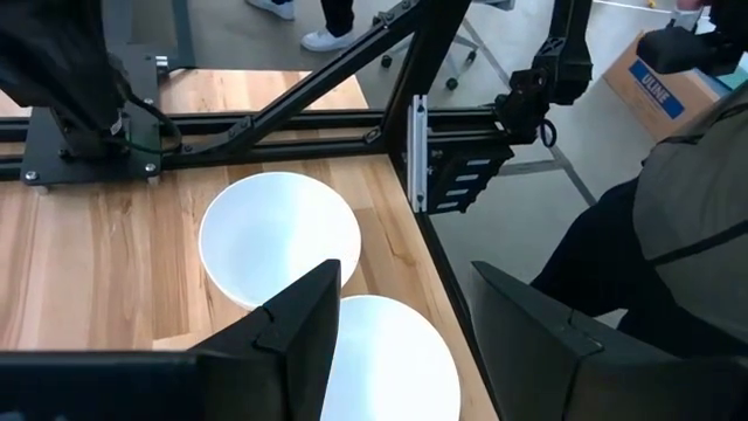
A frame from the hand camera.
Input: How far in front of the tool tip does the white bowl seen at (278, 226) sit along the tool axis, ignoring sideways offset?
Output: about 29.1 cm
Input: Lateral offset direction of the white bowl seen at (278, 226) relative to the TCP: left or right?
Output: left
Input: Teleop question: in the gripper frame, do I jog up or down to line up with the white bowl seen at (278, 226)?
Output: down
